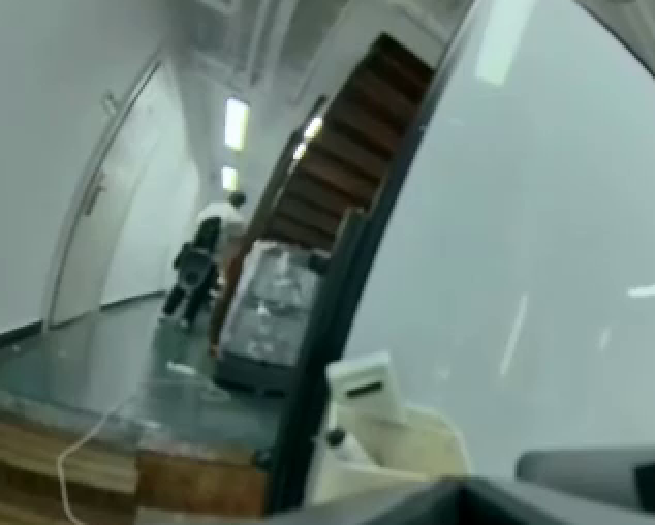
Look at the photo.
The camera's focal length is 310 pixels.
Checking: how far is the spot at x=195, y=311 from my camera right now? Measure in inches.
146.3 in

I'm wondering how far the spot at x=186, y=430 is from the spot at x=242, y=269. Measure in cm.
182.8 cm

